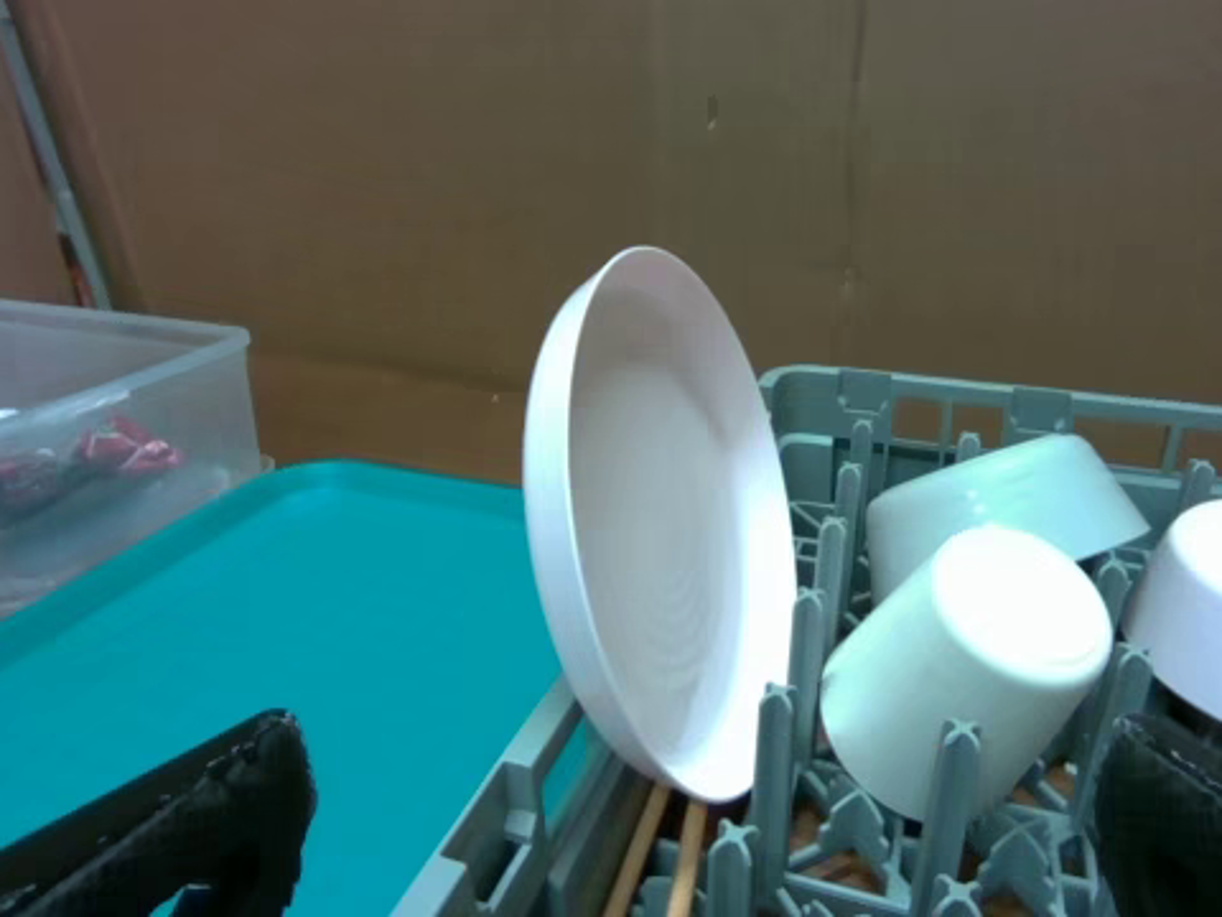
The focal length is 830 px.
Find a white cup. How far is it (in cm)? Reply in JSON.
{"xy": [981, 648], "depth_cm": 22.9}
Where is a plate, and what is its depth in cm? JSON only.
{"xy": [660, 526], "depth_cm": 30.3}
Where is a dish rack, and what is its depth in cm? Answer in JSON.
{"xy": [530, 854], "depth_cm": 20.8}
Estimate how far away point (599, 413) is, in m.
0.273
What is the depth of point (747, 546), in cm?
35.5
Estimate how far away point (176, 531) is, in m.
0.473
